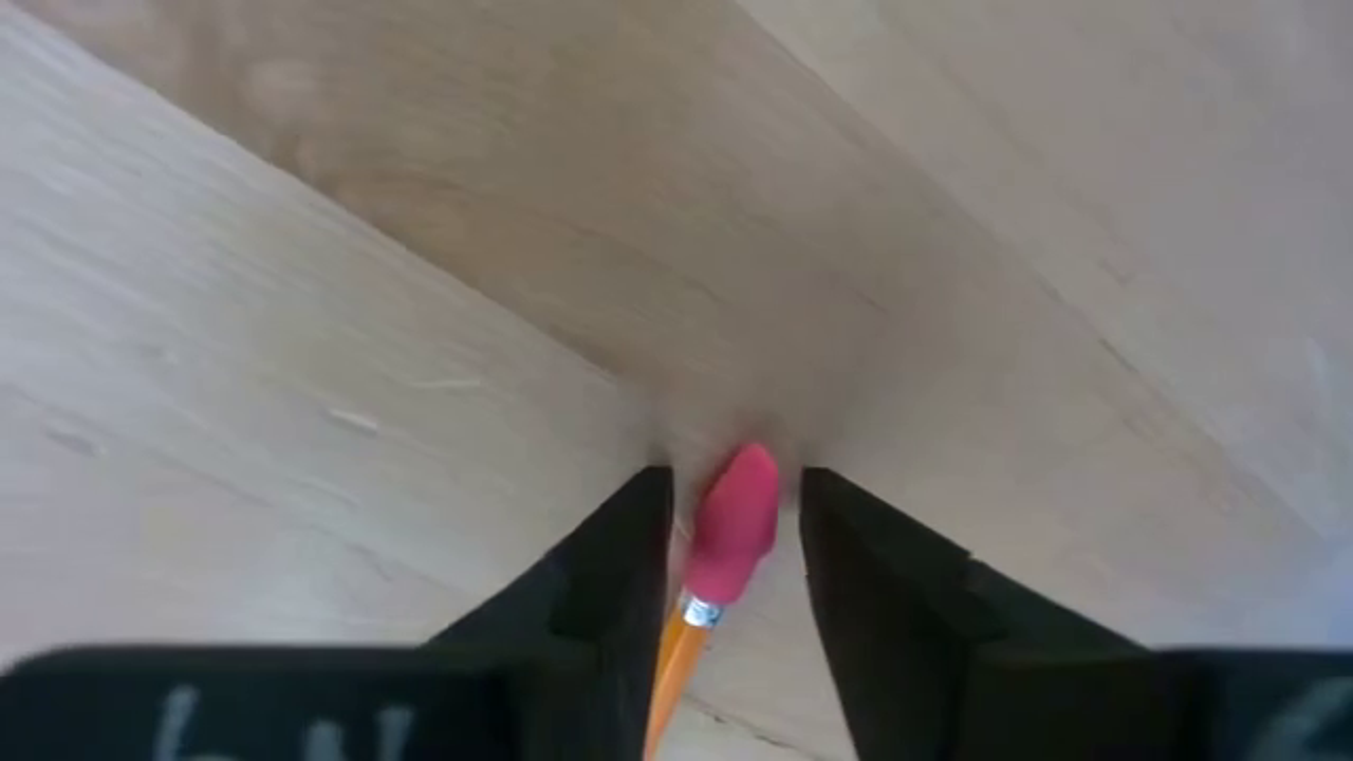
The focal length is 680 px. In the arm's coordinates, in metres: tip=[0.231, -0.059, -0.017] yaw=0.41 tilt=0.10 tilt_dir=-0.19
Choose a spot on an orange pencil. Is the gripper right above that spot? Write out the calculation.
Orange pencil: at (715, 569)
Where the gripper would land: (736, 497)
Gap right in the image ≈ -0.005 m
Gap up in the image ≈ -0.008 m
Image right, in the arm's axes = (cos(yaw), sin(yaw)) = (cos(0.41), sin(0.41)) = (0.917, 0.399)
Image up, in the arm's axes = (-sin(yaw), cos(yaw)) = (-0.399, 0.917)
Move = gap right × image right + gap up × image up = -0.005 × (0.917, 0.399) + (-0.008) × (-0.399, 0.917) = (-0.001, -0.009) m
Goal = tip + move = (0.231, -0.059) + (-0.001, -0.009) = (0.230, -0.068) m
Distance to move = √((-0.001)² + (-0.009)²) = 0.009 m
Lined up (within 0.02 m)? 0.009 < 0.02, so yes
